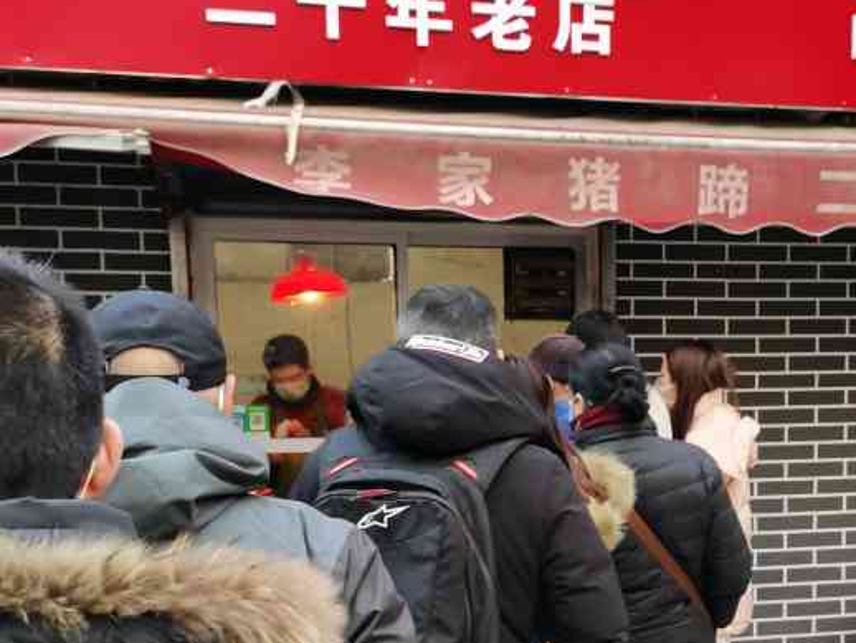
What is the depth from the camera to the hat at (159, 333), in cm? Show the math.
Opposite edges: (91, 316), (226, 353)
True span parallel to the image plane ≈ 18.7 cm
Apparent span = √((226 − 91)² + (353 − 316)²) = 140 px
Focal length ≈ 1200 px
Depth = focal length × true span ÷ apparent span = 1200 × 18.7 ÷ 140 = 160.3 cm
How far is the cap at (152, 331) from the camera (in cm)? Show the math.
Opposite edges: (91, 316), (226, 353)
True span parallel to the image plane ≈ 18.7 cm
Apparent span = √((226 − 91)² + (353 − 316)²) = 140 px
Depth = focal length × true span ÷ apparent span = 1200 × 18.7 ÷ 140 = 160.3 cm
